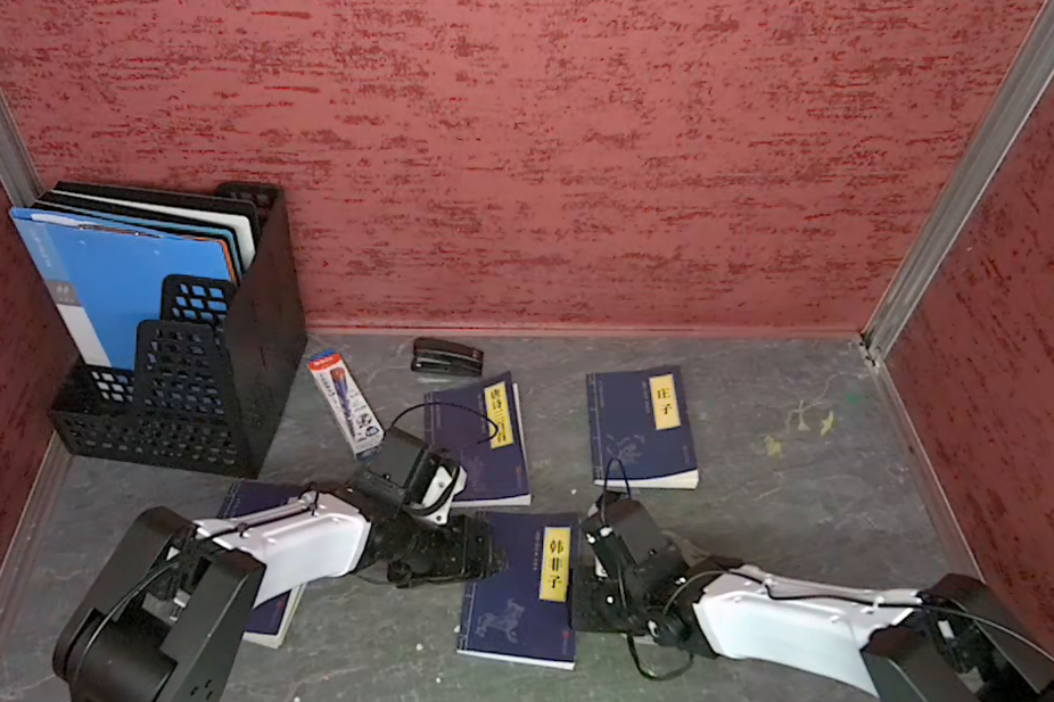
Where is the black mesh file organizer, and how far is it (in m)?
(212, 340), 0.867 m
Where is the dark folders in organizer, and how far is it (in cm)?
(235, 220), 91.7 cm
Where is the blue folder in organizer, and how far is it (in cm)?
(113, 283), 92.7 cm
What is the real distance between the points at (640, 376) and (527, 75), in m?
0.451
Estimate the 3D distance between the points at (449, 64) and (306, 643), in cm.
67.3
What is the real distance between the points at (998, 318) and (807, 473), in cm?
29.2
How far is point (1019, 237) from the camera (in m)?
0.979
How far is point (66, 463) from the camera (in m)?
1.105
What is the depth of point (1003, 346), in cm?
100.5
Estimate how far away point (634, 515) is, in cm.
75.2
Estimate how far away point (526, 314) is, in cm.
123.9
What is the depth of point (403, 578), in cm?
88.3
